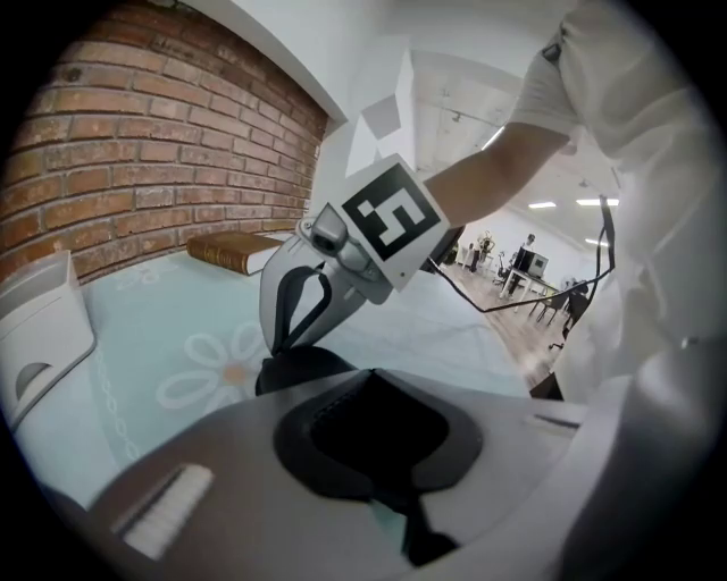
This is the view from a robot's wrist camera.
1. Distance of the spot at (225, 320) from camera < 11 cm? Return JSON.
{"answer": false}
